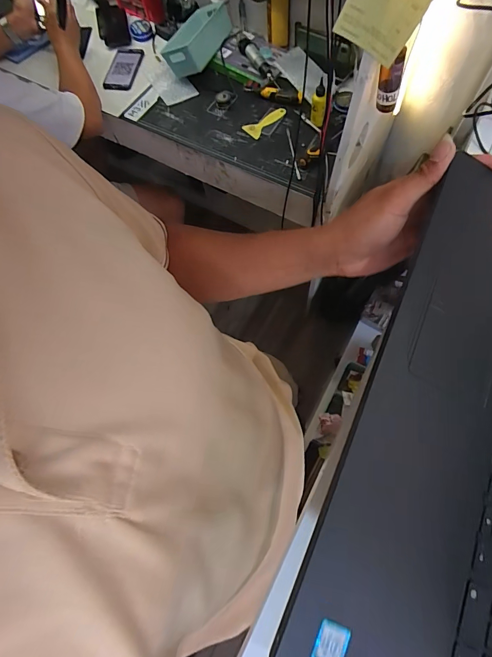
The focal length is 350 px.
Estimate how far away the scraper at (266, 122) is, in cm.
92.6
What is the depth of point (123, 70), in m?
0.950
